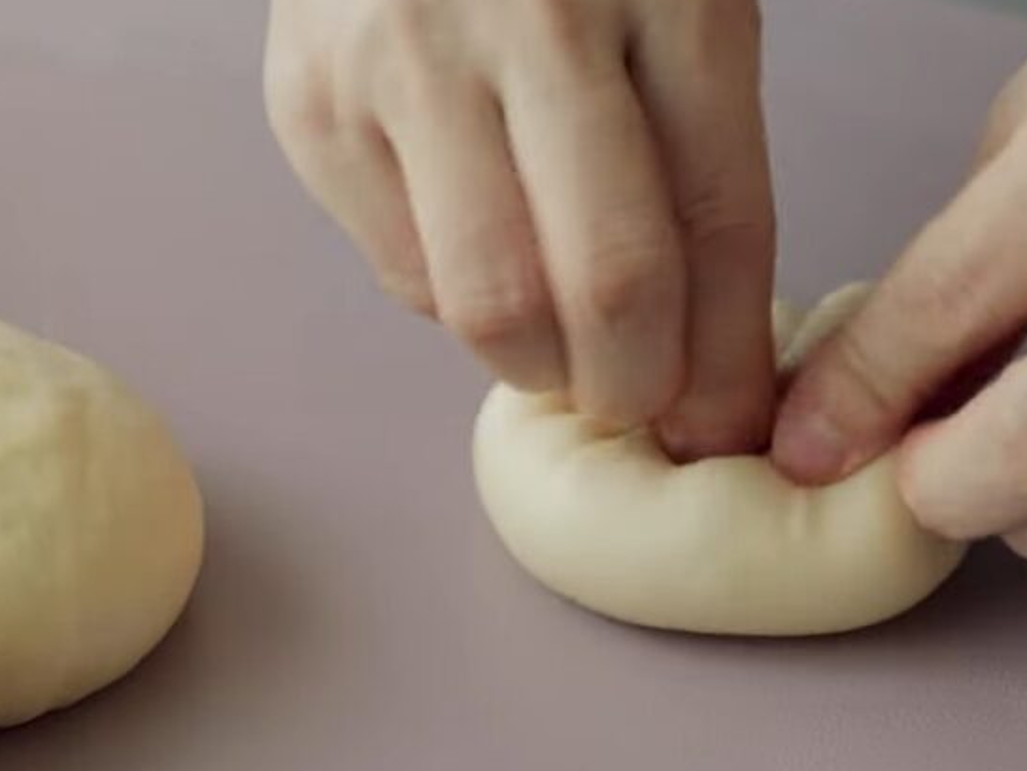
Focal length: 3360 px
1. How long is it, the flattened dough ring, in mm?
approximately 73 millimeters
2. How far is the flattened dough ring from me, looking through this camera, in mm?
approximately 505 millimeters
